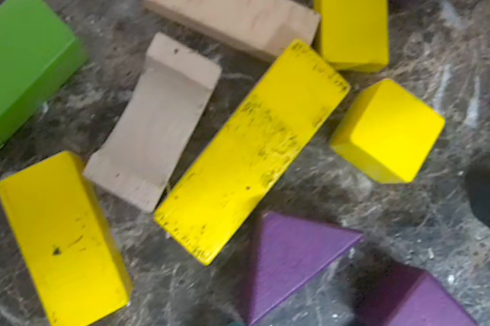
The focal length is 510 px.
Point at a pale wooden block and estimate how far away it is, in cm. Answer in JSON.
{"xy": [133, 165], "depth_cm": 19.8}
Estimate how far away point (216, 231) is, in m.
0.205
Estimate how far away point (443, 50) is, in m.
0.243
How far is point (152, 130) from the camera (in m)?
0.213
